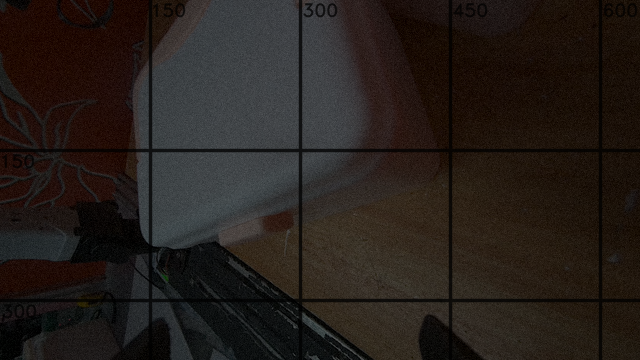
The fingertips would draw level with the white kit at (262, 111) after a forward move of 6 cm.
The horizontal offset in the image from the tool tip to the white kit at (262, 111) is 2 cm left.
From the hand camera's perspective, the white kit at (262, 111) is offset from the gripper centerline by 6 cm up.
